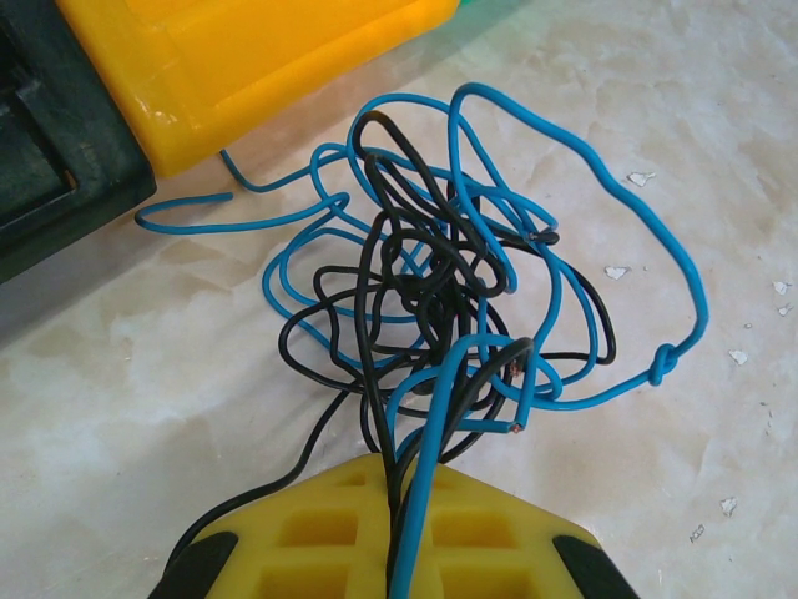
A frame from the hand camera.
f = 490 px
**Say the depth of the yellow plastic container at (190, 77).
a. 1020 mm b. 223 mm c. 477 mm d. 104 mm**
d.

